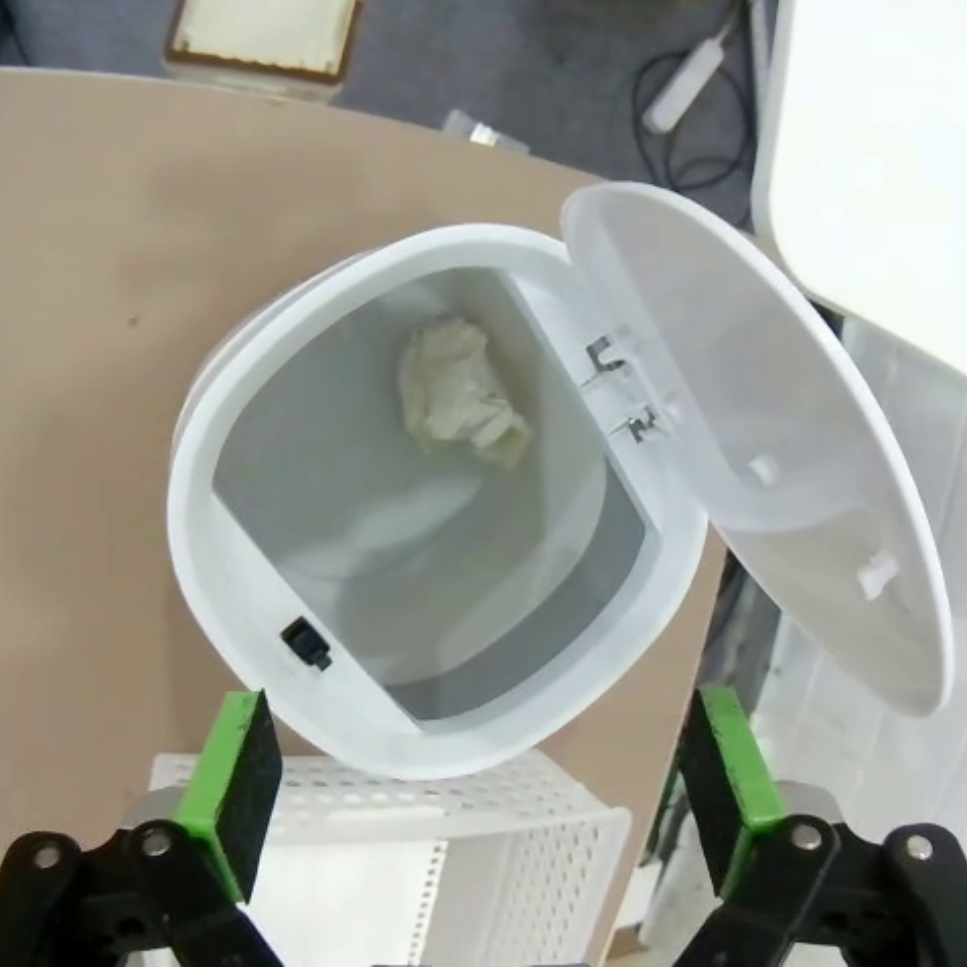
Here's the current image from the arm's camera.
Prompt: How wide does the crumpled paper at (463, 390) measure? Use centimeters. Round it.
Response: 4 cm

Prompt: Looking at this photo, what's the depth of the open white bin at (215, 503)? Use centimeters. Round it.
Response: 16 cm

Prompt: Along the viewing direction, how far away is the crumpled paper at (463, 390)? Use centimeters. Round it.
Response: 27 cm

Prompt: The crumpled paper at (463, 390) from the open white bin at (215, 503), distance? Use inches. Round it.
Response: 5 in

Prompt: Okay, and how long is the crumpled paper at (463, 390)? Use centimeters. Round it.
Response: 6 cm

